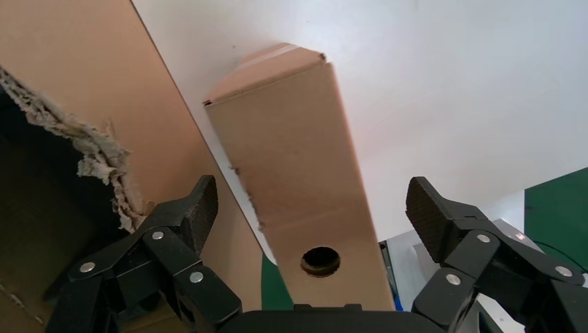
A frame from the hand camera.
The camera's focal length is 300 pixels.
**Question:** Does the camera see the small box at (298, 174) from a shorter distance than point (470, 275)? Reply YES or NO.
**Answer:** NO.

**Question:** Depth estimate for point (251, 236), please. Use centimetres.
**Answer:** 41.3cm, roughly.

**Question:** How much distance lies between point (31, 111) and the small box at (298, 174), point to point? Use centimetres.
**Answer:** ~12.6cm

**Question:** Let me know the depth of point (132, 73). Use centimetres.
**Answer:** Around 23.2cm.

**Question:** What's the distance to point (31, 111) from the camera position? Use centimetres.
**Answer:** 13.7cm from the camera.

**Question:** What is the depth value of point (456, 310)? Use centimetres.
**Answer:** Maybe 7.4cm.

